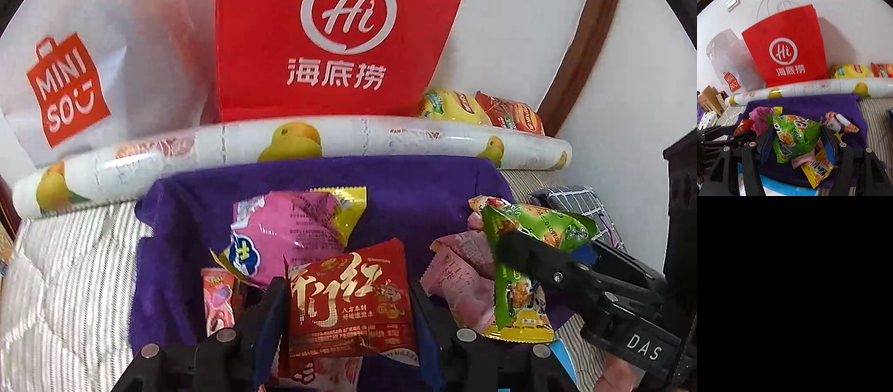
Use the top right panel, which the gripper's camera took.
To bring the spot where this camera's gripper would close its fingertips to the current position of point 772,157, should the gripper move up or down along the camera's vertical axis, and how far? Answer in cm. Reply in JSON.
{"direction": "down", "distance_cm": 8.9}

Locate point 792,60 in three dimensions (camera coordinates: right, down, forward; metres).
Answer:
(-0.008, -0.109, 0.252)

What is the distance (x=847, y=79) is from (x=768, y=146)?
235 mm

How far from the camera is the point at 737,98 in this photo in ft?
1.13

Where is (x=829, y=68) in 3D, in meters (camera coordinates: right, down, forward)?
(0.138, -0.120, 0.344)

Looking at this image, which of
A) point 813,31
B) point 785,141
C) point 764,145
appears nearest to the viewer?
point 764,145

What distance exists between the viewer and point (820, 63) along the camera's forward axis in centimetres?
24.2

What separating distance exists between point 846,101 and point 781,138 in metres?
0.18

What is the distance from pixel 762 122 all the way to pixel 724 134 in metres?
0.10

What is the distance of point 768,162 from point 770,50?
292 millimetres

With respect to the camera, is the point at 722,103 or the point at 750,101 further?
the point at 722,103

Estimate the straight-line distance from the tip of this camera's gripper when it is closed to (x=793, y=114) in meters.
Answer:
0.13

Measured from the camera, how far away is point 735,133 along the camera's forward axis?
0.14 m

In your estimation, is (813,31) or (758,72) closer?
(813,31)

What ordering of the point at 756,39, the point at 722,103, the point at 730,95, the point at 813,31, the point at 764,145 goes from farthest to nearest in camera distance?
the point at 722,103 → the point at 730,95 → the point at 756,39 → the point at 813,31 → the point at 764,145

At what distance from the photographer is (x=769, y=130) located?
98 millimetres

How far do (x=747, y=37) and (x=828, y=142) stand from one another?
324 millimetres

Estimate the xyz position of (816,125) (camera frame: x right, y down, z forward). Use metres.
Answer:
(0.026, 0.033, 0.107)

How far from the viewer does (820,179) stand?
0.09 meters

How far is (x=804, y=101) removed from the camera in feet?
0.83

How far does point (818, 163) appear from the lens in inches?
4.15

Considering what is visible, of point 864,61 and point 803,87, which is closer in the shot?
point 803,87

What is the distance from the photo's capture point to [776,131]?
10.7cm

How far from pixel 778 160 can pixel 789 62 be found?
0.24 metres

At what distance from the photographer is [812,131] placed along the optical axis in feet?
0.33

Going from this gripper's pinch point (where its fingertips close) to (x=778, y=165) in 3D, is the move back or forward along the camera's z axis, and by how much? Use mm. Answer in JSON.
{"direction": "forward", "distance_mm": 27}

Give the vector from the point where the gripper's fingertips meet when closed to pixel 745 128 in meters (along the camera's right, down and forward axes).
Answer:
(-0.094, 0.011, 0.015)
